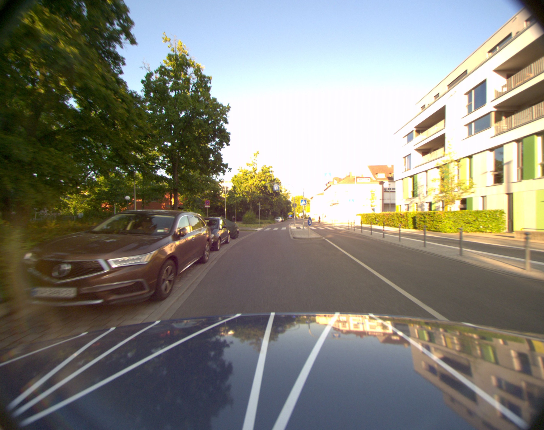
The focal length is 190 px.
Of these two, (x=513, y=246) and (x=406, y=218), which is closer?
(x=513, y=246)

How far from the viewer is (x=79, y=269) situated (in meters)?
2.59

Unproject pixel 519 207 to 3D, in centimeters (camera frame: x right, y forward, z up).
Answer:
(1726, 1338, 65)

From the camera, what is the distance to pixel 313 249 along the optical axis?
30.8 feet

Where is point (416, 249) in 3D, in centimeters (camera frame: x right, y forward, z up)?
(711, 948, -163)

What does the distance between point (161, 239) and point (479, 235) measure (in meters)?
21.3

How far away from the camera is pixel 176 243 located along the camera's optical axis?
162 inches

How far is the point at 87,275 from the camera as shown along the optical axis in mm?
2645

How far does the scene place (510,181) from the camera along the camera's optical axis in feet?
45.7

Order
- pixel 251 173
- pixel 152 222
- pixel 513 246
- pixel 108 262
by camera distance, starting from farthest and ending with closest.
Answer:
pixel 251 173, pixel 513 246, pixel 152 222, pixel 108 262

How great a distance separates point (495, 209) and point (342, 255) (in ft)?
53.4

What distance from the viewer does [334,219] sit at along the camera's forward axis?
4773 centimetres

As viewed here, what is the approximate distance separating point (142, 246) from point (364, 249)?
9.42m

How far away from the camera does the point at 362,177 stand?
49.5 metres

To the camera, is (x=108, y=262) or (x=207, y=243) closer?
(x=108, y=262)

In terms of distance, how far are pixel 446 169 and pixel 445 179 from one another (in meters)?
4.23

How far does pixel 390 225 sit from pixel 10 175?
27325 millimetres

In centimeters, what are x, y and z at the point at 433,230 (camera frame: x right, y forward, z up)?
(1329, 1587, -109)

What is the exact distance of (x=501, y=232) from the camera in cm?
1366

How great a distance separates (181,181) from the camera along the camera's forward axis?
14.2 meters

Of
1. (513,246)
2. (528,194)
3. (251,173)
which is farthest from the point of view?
(251,173)

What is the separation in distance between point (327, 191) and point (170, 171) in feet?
154

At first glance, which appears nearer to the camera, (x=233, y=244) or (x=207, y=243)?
(x=207, y=243)
